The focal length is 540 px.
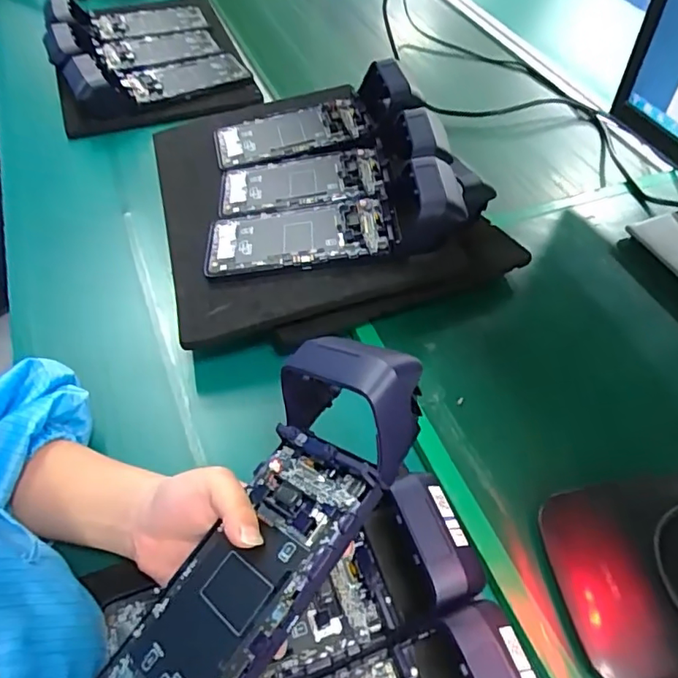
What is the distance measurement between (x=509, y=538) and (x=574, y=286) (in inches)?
11.12

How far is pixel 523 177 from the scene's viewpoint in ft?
2.447

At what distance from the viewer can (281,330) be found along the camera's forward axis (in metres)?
0.451

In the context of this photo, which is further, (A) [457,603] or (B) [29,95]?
(B) [29,95]

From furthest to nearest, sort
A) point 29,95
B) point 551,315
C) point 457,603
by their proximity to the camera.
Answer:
1. point 29,95
2. point 551,315
3. point 457,603

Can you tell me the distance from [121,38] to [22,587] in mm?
729

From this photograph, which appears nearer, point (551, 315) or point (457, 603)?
point (457, 603)

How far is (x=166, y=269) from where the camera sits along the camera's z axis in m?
0.529

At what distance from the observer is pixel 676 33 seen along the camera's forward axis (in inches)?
20.21

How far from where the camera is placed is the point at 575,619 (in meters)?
0.336

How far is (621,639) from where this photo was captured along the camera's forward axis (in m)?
0.322

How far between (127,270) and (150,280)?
0.033 metres

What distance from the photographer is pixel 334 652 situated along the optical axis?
318 millimetres

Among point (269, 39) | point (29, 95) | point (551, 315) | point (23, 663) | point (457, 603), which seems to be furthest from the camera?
point (269, 39)

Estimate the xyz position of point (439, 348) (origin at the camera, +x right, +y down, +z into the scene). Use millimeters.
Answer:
(87, 9, 472)

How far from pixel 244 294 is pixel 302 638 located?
25.8cm

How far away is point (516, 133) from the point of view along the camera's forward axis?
0.736 m

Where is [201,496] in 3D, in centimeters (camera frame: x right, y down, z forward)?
(-7.5, 8.6, 29.7)

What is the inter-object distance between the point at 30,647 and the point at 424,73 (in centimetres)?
88.2

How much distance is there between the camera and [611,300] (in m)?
0.539

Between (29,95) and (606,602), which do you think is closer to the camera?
(606,602)

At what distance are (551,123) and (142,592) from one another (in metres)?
0.745

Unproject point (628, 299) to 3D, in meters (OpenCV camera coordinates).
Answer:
(0.291, -0.040, 0.545)
